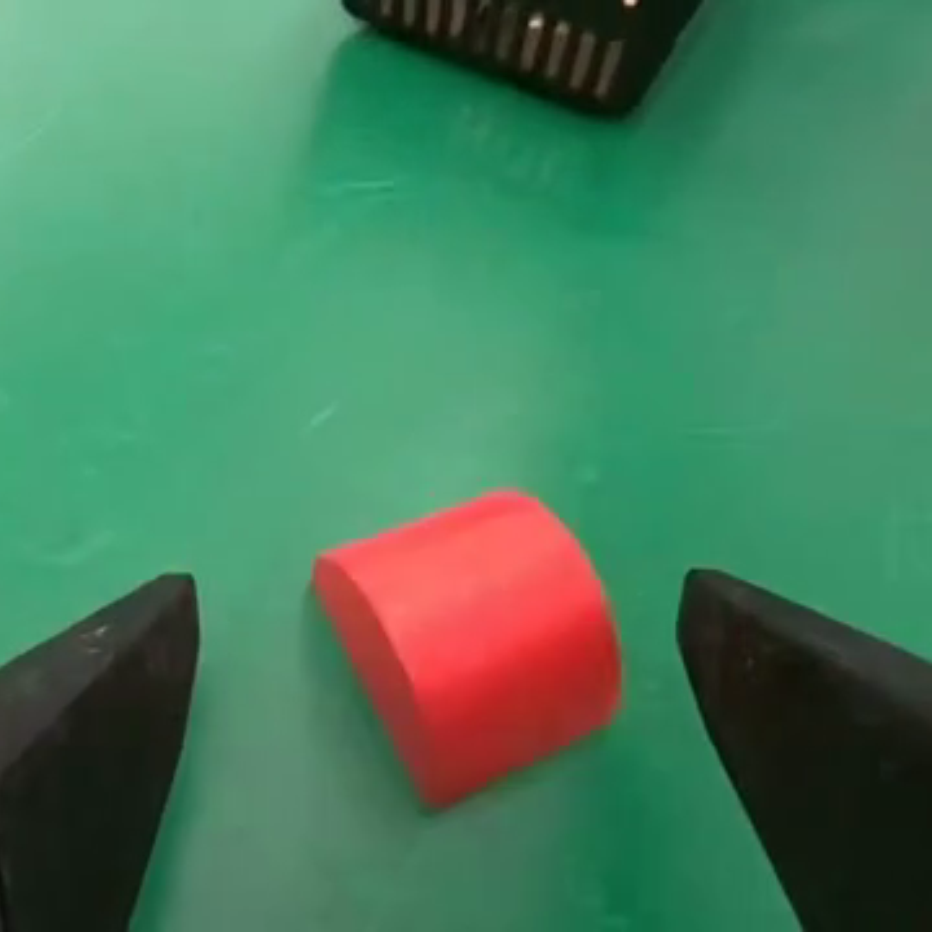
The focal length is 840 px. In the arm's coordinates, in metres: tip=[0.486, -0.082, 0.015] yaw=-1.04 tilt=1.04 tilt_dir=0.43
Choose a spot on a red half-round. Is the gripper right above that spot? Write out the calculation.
Red half-round: at (472, 638)
Spot straight below the gripper: (436, 620)
Gap right in the picture ≈ 0.003 m
Gap up in the picture ≈ -0.004 m
Picture right, in the arm's axes = (cos(yaw), sin(yaw)) = (cos(-1.04), sin(-1.04)) = (0.506, -0.862)
Picture up, in the arm's axes = (-sin(yaw), cos(yaw)) = (0.862, 0.506)
Move = gap right × picture right + gap up × picture up = 0.003 × (0.506, -0.862) + (-0.004) × (0.862, 0.506) = (-0.002, -0.005) m
Goal = tip + move = (0.486, -0.082) + (-0.002, -0.005) = (0.484, -0.087) m
Distance to move = √((-0.002)² + (-0.005)²) = 0.005 m
Lined up (within 0.02 m)? 0.005 < 0.02, so yes
